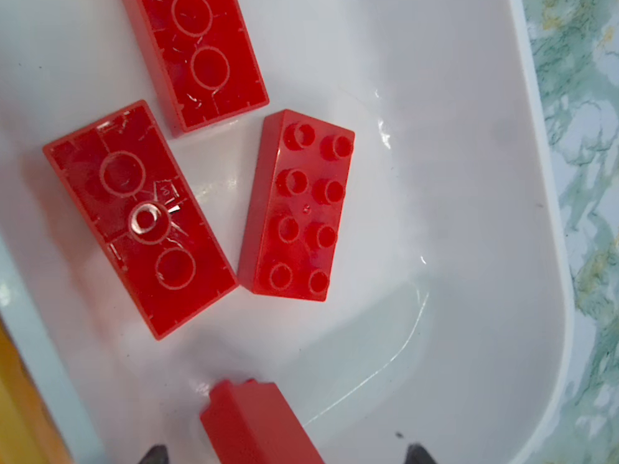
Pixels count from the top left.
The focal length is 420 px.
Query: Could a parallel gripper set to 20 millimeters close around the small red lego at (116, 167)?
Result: No
